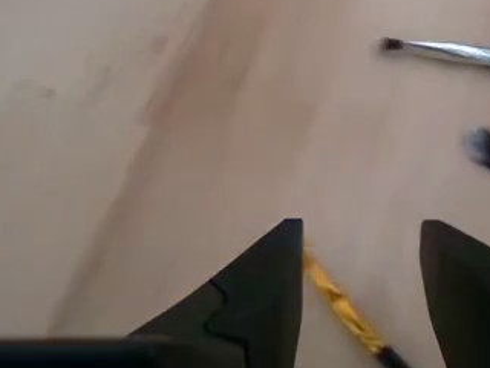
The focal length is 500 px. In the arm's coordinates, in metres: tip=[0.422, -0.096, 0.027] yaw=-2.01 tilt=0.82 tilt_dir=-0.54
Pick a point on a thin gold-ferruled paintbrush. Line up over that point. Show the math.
Thin gold-ferruled paintbrush: at (348, 312)
Where the gripper would land: (345, 277)
Error right in the picture ≈ 0.000 m
Error up in the picture ≈ -0.010 m
Picture right, in the arm's axes = (cos(yaw), sin(yaw)) = (cos(-2.01), sin(-2.01)) = (-0.425, -0.905)
Picture up, in the arm's axes = (-sin(yaw), cos(yaw)) = (0.905, -0.425)
Move = error right × picture right + error up × picture up = 0.000 × (-0.425, -0.905) + (-0.010) × (0.905, -0.425) = (-0.009, 0.004) m
Target = tip + move = (0.422, -0.096) + (-0.009, 0.004) = (0.413, -0.092) m
Distance to move = √((-0.009)² + 0.004²) = 0.010 m
Lined up before moving (within 0.02 m)? 0.010 < 0.02, so yes
